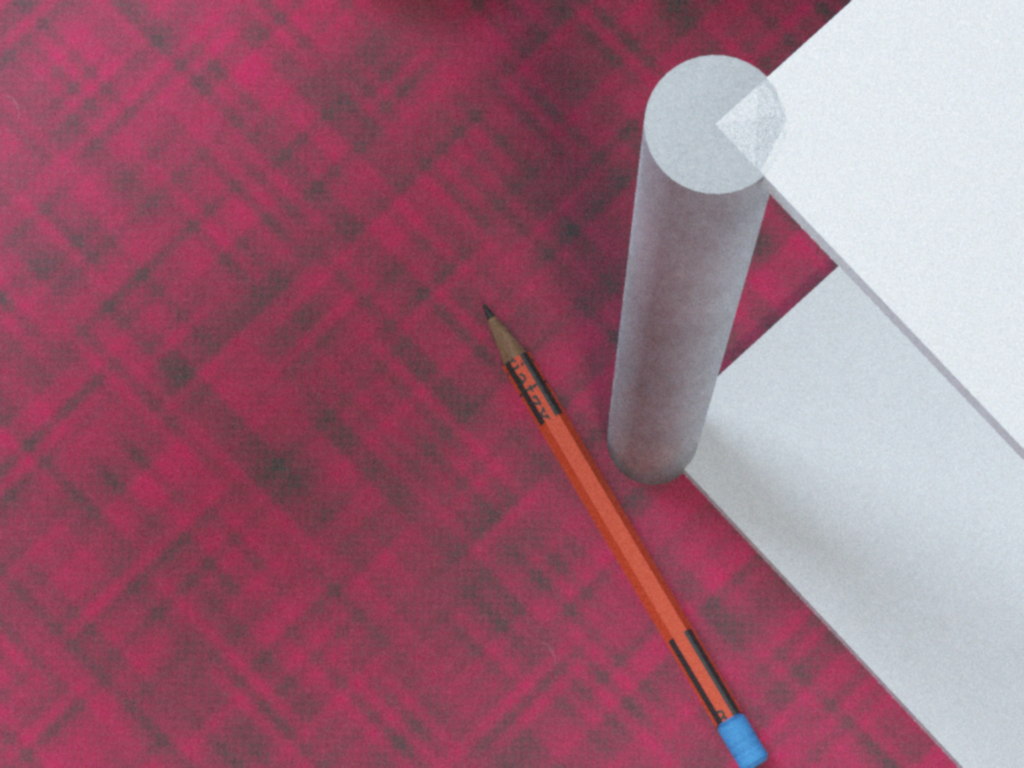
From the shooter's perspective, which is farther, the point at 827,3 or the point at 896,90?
the point at 827,3

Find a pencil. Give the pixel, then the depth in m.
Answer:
(628, 548), 0.878 m

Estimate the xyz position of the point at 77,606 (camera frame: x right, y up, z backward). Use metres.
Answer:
(-0.103, -0.053, -0.884)

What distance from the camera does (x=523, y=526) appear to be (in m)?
0.886

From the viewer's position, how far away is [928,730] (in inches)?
34.30

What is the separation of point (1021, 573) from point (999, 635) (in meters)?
0.016

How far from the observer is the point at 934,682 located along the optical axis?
87.3 cm

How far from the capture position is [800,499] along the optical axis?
88.0cm

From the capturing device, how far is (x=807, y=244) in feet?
2.942

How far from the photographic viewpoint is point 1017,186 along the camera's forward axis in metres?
0.567

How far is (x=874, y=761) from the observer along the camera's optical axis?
877 mm

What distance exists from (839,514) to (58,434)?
18.6 centimetres

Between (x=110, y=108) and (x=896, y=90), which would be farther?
(x=110, y=108)

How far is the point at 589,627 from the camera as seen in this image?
0.882 m

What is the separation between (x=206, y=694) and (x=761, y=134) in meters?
0.349

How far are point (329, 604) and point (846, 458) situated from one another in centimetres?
12.7

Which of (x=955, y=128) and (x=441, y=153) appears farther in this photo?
(x=441, y=153)

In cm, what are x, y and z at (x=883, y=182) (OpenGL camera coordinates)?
(5.6, 3.1, -56.7)
